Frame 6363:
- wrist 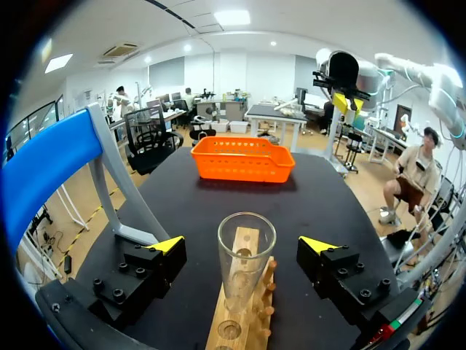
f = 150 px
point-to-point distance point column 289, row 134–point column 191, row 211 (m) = 3.8
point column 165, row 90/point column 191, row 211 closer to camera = point column 191, row 211
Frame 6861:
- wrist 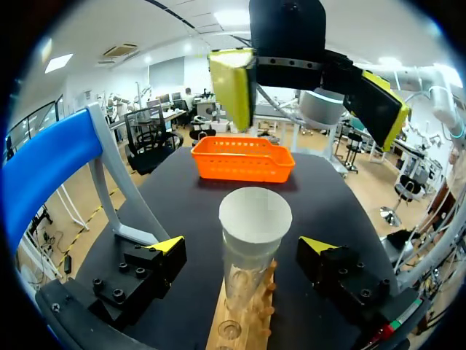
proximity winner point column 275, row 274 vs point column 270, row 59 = point column 270, row 59
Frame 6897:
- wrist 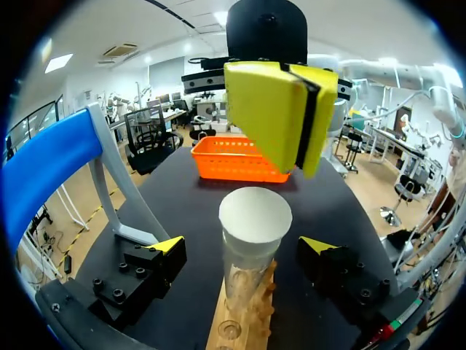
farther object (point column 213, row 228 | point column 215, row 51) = point column 215, row 51
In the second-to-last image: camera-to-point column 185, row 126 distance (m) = 4.1
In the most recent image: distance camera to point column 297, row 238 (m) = 0.3
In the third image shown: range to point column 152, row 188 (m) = 0.4
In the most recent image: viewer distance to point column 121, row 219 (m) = 0.3
